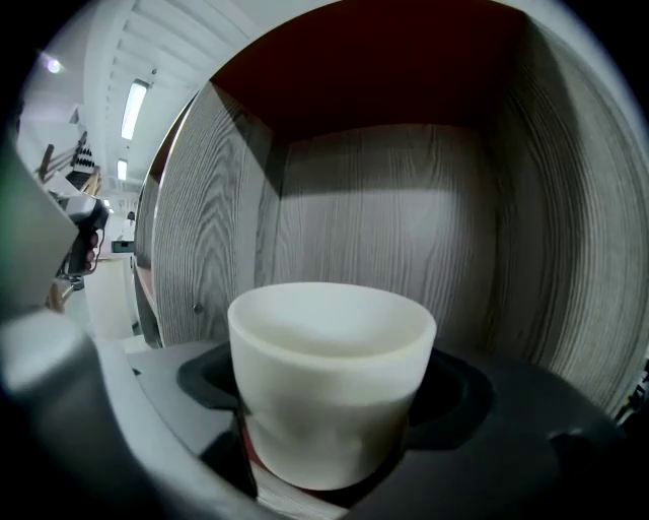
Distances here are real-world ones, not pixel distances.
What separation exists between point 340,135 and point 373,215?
0.112 meters

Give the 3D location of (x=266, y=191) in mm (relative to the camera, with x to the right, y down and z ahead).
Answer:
(-72, -82, 170)

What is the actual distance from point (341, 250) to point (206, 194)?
0.137 metres

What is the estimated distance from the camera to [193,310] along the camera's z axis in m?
0.102

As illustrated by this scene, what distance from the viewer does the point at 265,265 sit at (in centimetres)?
18.1

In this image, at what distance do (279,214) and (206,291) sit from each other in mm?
125

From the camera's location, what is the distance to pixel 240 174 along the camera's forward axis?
0.133m

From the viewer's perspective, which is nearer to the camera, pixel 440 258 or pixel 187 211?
pixel 187 211

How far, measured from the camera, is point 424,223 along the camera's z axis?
0.124 metres

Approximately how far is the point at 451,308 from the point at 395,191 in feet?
0.397

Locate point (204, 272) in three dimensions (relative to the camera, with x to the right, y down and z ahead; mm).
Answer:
(-105, 12, 112)

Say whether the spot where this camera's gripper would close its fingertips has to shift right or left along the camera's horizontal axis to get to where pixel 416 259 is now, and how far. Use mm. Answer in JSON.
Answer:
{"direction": "right", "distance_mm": 89}

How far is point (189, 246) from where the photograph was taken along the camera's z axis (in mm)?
98

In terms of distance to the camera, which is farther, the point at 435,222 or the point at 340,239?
the point at 340,239

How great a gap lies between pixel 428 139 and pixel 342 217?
125 millimetres

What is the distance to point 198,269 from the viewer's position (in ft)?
0.351

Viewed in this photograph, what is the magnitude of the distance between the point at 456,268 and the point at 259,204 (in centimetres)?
21.2

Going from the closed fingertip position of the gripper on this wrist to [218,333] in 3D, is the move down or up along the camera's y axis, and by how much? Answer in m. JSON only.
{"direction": "down", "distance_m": 0.020}

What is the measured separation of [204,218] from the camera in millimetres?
108

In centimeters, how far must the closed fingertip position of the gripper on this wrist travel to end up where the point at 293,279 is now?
8.8

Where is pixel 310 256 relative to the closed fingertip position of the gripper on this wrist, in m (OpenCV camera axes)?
(-0.010, -0.056, 0.067)

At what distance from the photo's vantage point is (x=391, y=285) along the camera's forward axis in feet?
0.449

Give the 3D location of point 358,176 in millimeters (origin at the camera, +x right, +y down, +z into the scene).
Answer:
(35, -88, 148)

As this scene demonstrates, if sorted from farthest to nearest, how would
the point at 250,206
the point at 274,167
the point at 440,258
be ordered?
the point at 274,167
the point at 250,206
the point at 440,258

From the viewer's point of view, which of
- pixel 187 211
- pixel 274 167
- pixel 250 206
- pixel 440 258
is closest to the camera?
pixel 187 211

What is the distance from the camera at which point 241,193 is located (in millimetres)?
139

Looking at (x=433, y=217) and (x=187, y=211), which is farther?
(x=433, y=217)
